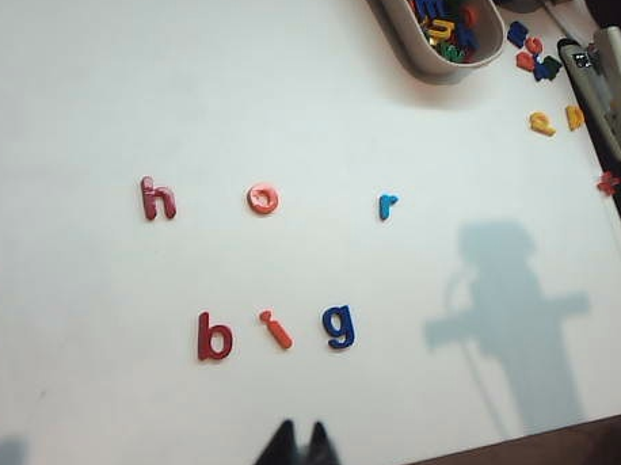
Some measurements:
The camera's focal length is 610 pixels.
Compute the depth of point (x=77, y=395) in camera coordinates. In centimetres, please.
Roughly 39.8 cm from the viewpoint.
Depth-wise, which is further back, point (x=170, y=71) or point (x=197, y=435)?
That would be point (x=170, y=71).
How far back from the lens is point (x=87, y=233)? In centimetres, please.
Looks like 43.3 cm.
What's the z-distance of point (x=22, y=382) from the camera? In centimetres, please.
It's 38.8 cm away.
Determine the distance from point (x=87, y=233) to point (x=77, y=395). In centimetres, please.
About 10.5 cm, straight-line.
